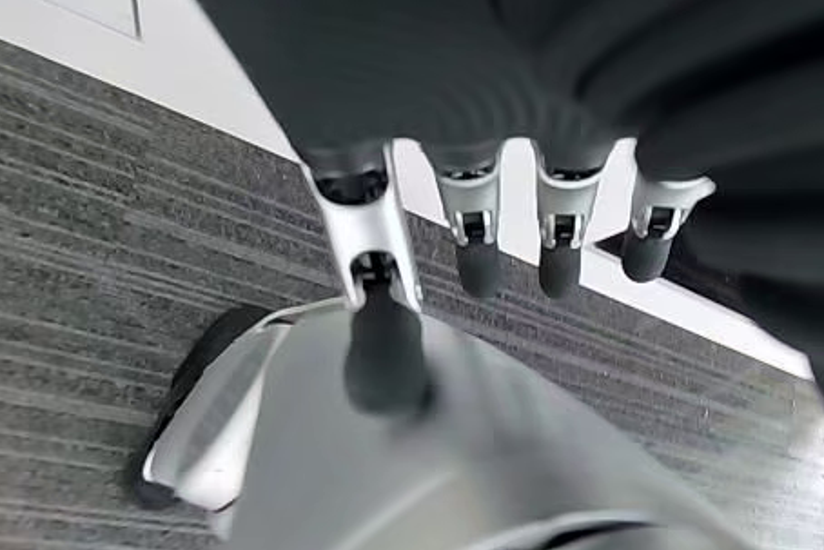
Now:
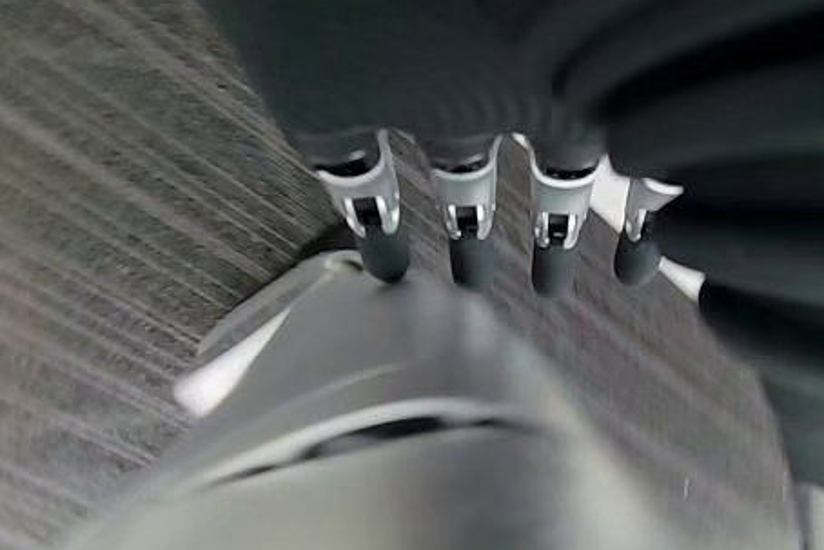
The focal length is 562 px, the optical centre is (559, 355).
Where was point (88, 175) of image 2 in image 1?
out of view
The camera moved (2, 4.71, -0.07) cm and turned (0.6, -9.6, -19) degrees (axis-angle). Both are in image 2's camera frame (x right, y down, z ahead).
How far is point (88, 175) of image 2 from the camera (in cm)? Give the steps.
In image 1: out of view, so can't triangulate
Estimated depth ~ 48.7 cm
